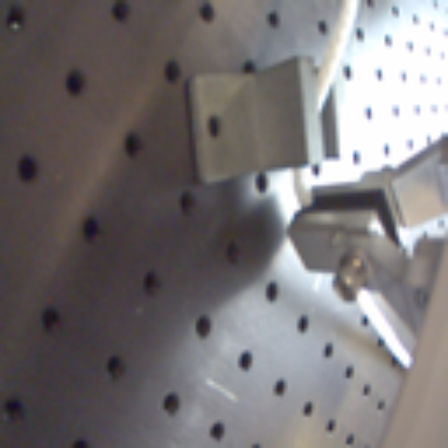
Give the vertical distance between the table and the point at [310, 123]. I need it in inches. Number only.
1.1
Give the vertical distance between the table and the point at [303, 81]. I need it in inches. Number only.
1.1
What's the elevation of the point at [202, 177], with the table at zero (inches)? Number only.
0.0
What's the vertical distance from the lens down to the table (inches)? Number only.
4.5
